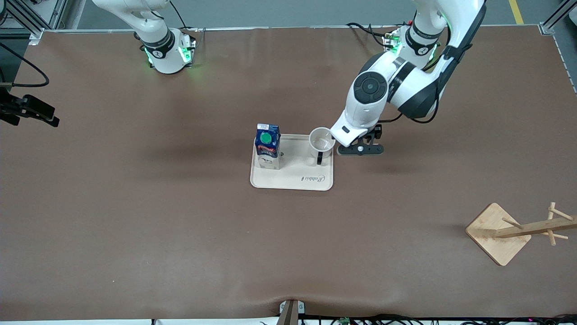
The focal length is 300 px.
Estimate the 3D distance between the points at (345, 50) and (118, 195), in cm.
109.2
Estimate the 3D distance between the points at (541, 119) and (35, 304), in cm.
195.1
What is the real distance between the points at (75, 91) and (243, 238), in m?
0.969
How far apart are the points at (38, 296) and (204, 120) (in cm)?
81.4
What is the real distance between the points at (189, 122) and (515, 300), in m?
1.303
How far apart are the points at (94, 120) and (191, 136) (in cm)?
41.1
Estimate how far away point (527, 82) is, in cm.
124.3
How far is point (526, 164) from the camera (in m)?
1.116
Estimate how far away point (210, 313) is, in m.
0.956
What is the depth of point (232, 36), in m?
1.345
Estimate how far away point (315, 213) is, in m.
1.062
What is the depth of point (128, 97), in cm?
124.4
